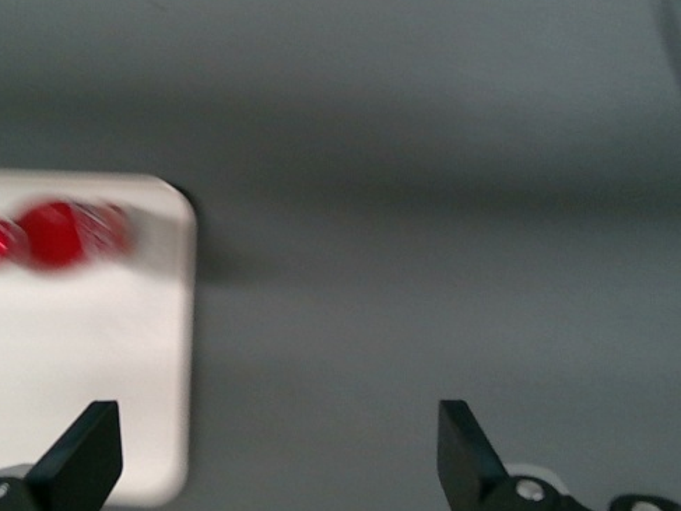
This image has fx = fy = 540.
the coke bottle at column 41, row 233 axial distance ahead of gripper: 174mm
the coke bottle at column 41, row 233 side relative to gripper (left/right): left
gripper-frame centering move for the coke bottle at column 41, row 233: left by 152mm; up by 27mm
